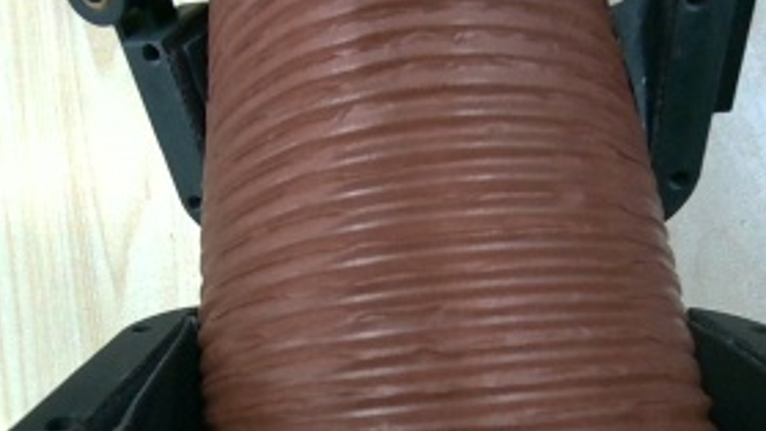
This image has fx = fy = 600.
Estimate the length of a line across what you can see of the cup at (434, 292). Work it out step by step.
Actual size ≈ 6.4 cm
Opposite edges: (201, 292), (679, 292)
Apparent size = 679 - 201 = 478 px
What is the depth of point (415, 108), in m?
0.069
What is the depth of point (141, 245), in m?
0.212
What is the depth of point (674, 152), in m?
0.089
